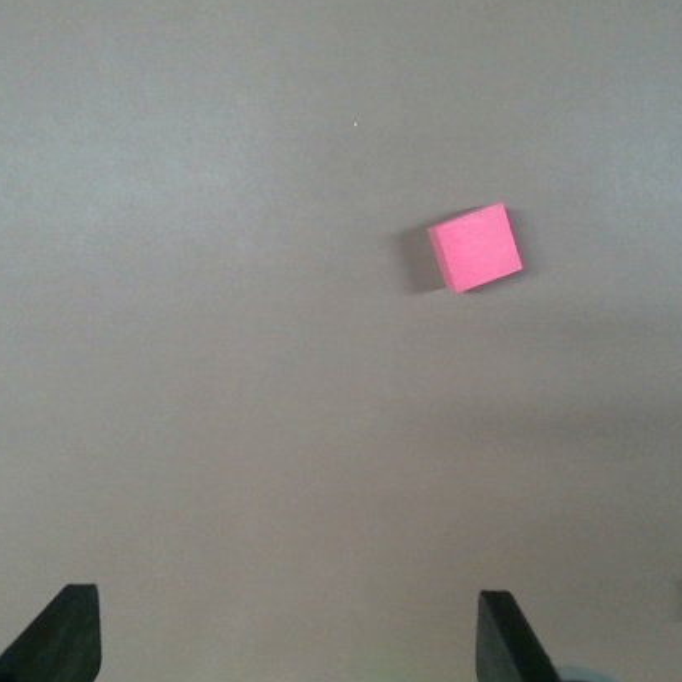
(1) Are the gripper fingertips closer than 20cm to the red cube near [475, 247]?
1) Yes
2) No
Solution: 2
